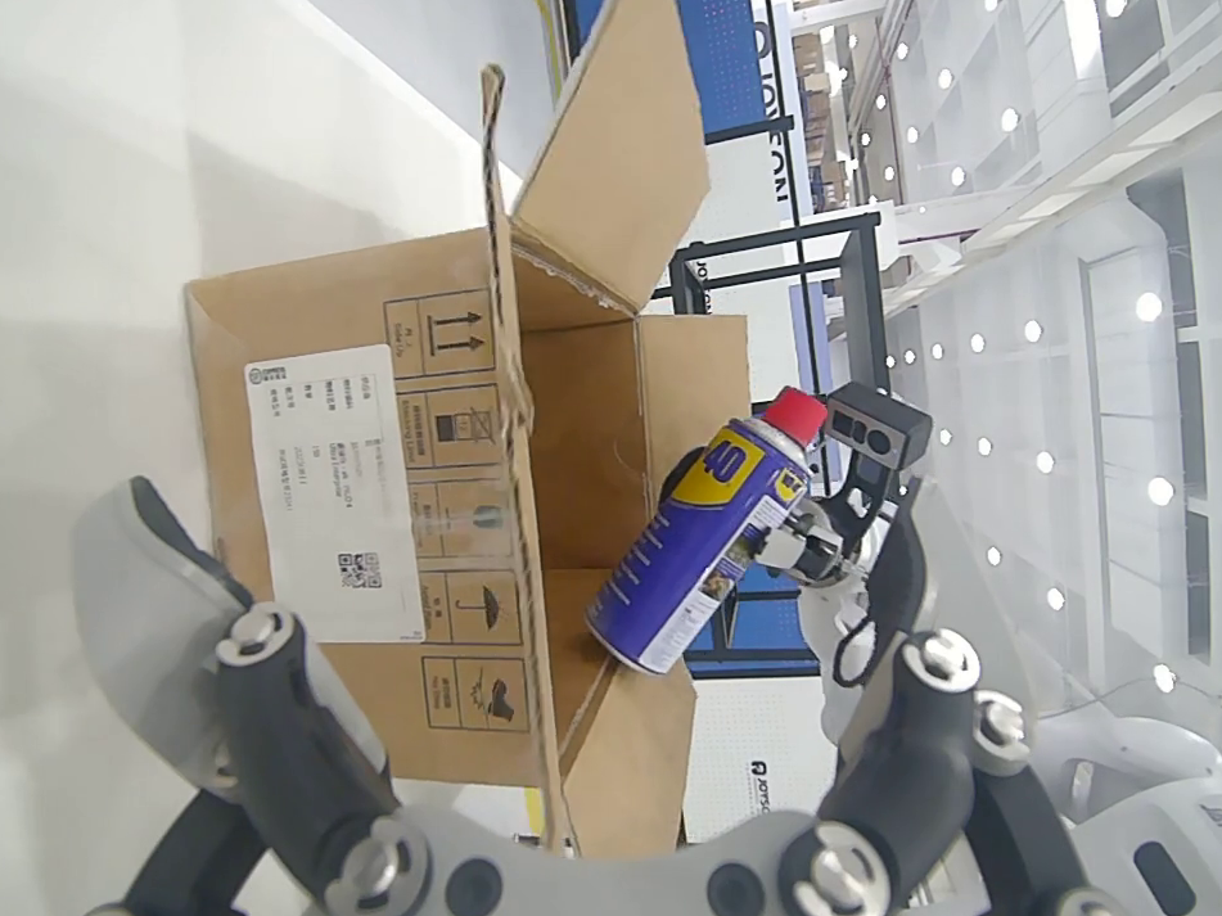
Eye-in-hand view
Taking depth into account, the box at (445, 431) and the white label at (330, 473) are 0.06 m apart.
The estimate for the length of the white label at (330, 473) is 0.13 m.
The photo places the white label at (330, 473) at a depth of 0.26 m.
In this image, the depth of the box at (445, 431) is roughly 0.25 m.
